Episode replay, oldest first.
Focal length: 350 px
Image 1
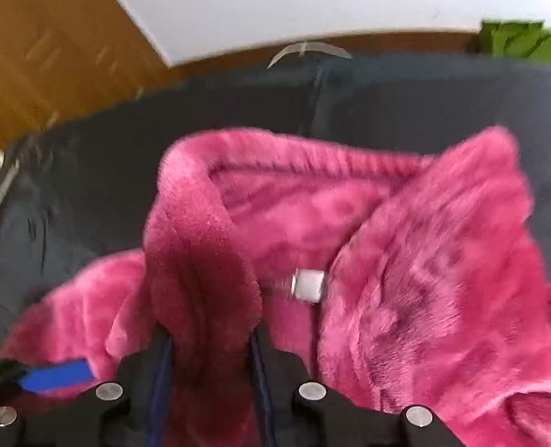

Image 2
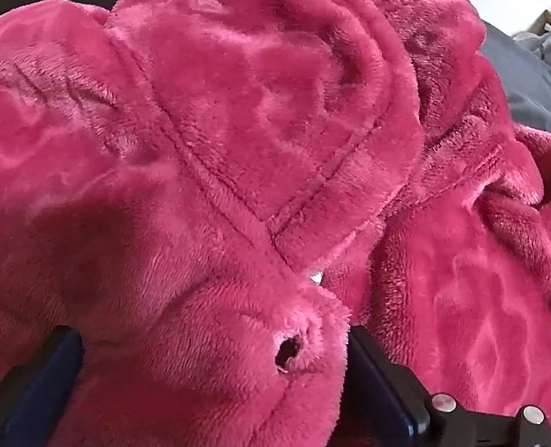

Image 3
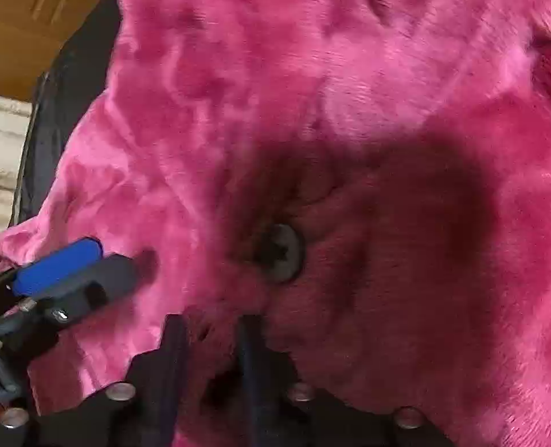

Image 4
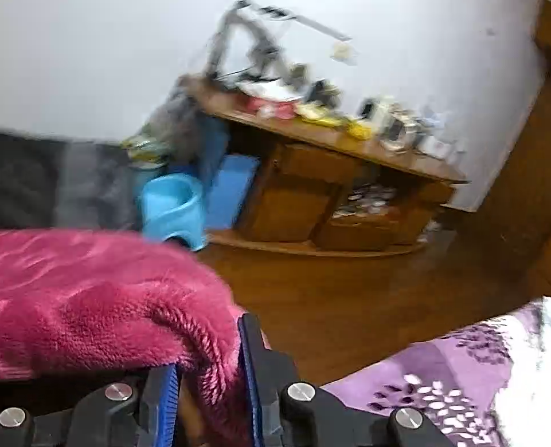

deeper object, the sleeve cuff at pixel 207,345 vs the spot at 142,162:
The spot at 142,162.
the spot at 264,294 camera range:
129 cm.
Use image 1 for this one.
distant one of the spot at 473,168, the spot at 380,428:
The spot at 473,168.
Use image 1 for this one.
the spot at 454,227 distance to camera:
14 cm.
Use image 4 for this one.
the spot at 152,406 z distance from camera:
7 cm.
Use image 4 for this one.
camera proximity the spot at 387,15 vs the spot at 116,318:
The spot at 116,318.
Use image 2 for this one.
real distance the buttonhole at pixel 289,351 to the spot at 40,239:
8 cm.
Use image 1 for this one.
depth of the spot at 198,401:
11 cm.
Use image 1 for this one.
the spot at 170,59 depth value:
153 cm.
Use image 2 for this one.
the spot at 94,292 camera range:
9 cm.
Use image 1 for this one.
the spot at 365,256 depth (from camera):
15 cm.
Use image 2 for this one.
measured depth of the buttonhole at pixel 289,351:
9 cm.
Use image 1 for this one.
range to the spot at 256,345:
10 cm.
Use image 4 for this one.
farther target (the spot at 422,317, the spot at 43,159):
The spot at 422,317.
